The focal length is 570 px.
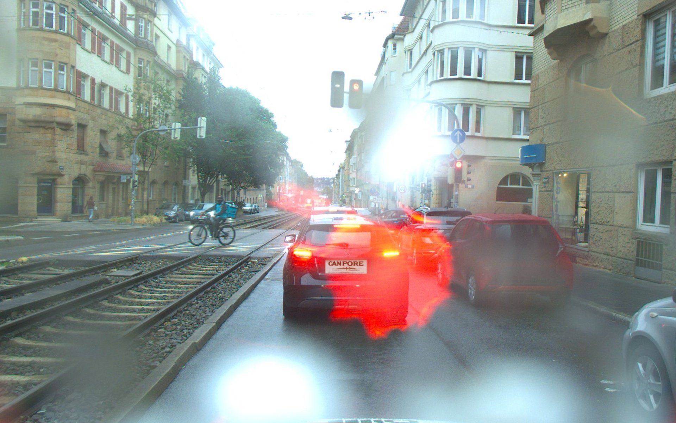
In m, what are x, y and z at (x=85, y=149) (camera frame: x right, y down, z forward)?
(-17.39, -3.73, 38.30)

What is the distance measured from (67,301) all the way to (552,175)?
45.6 ft

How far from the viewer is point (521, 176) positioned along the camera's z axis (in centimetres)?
3479

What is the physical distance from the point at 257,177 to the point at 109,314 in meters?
70.0

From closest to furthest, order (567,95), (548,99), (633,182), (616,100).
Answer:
1. (633,182)
2. (616,100)
3. (567,95)
4. (548,99)

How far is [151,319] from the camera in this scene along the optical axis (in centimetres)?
822

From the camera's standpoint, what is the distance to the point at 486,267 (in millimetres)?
9002

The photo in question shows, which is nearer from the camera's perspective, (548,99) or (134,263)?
(134,263)

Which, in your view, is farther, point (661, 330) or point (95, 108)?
point (95, 108)

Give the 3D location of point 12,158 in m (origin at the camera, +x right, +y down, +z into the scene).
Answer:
(-19.60, -2.83, 33.68)

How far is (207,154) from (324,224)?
1926 inches

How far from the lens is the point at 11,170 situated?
33677mm

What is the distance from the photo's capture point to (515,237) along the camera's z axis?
31.5 ft

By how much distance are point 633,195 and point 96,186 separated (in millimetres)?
35719

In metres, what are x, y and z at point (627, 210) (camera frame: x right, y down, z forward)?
(6.56, 0.05, 13.14)

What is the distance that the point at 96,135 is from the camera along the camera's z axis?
3944 centimetres

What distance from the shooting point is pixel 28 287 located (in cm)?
998

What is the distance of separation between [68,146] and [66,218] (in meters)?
4.29

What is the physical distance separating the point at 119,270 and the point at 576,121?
41.9 ft

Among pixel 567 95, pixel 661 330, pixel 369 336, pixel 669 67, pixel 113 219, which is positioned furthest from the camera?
pixel 113 219

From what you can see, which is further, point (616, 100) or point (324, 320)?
point (616, 100)

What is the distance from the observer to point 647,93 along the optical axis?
12698mm

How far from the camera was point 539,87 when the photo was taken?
61.6 ft
